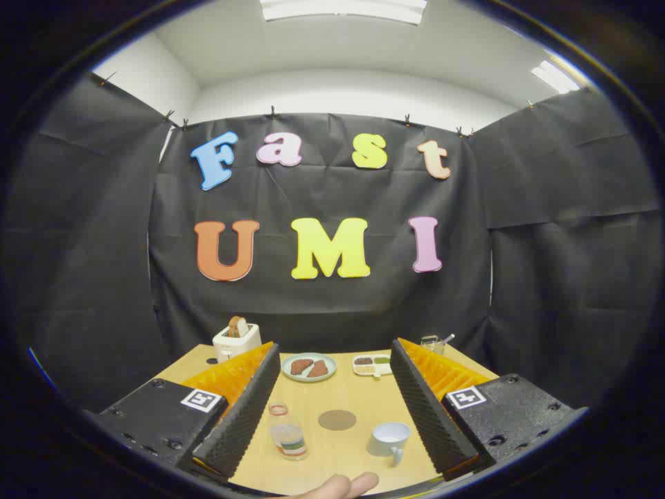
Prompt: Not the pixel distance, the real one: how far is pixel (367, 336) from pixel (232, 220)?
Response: ~87.2 centimetres

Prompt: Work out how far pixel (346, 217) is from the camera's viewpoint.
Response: ~100.1 centimetres

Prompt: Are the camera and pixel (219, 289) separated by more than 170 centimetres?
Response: No

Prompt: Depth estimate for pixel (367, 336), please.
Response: ~95.2 centimetres

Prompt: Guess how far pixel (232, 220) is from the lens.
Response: ~94.4 centimetres

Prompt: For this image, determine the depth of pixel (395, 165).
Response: ~104.1 centimetres

